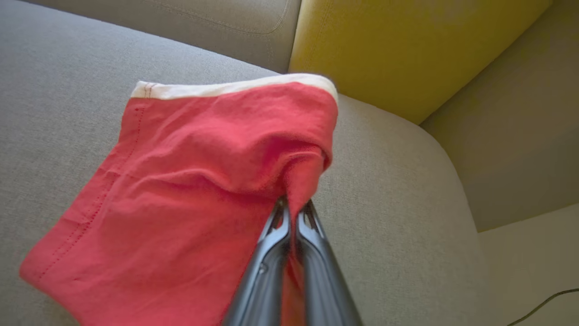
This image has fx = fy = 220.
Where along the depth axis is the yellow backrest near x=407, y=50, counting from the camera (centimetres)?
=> Somewhere near 33.0 centimetres.
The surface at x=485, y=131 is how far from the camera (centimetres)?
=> Depth: 36.8 centimetres.
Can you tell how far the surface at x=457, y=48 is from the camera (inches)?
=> It's about 12.2 inches away.
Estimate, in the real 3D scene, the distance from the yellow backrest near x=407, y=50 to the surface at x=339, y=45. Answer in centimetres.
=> 10.4 centimetres or so.
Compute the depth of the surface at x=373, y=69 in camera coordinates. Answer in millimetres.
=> That's 366 millimetres.
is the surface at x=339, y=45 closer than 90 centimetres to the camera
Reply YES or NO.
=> YES
